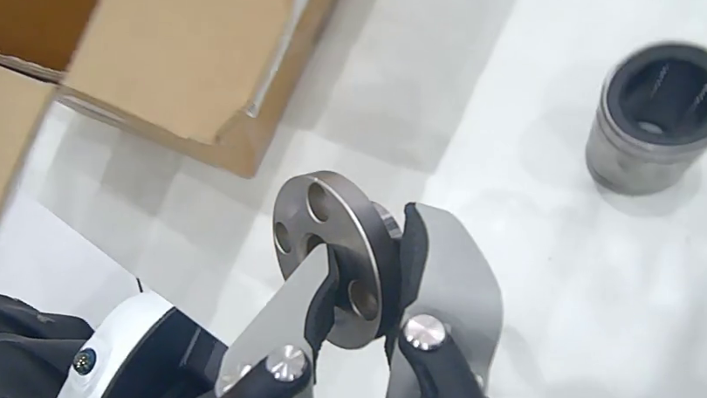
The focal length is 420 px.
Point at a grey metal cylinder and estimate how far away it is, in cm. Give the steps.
Position in the image: (666, 104)
Edges: (611, 73), (697, 157)
Apparent span = sqrt((697 - 611)^2 + (157 - 73)^2) = 120 px
Physical span: about 5.1 cm
Distance from the camera = focal length * physical span / apparent span = 420 * 5.1 / 120 = 17.9 cm
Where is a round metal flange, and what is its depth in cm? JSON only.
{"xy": [317, 209], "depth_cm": 12.8}
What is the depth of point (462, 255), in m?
0.104
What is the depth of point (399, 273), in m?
0.120
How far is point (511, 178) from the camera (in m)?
0.257
